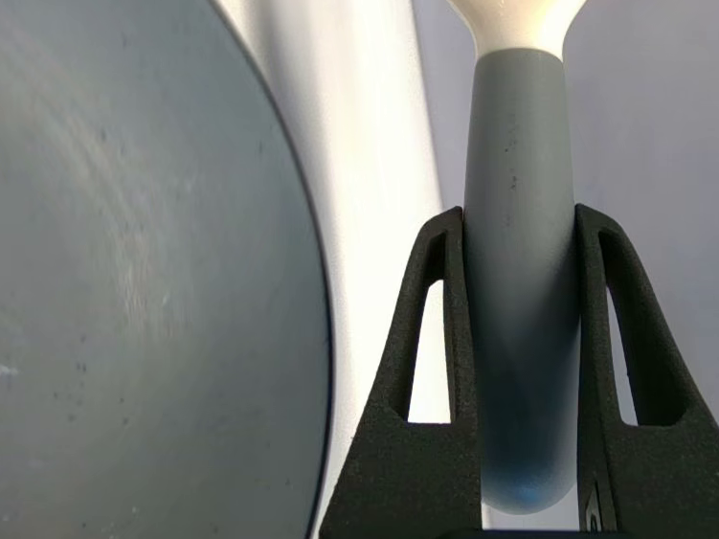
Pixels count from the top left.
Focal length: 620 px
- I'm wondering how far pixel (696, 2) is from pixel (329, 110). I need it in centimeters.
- Best guess: 12.2cm.
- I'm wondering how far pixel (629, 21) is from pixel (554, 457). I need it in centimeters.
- Best guess: 15.8cm.
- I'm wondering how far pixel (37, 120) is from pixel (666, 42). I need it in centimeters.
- Best guess: 18.1cm.
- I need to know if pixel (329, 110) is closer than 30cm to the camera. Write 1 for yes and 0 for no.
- 1
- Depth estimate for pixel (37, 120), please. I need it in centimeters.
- 12.9cm or so.
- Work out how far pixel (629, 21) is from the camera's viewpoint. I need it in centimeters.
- I'd say 19.8cm.
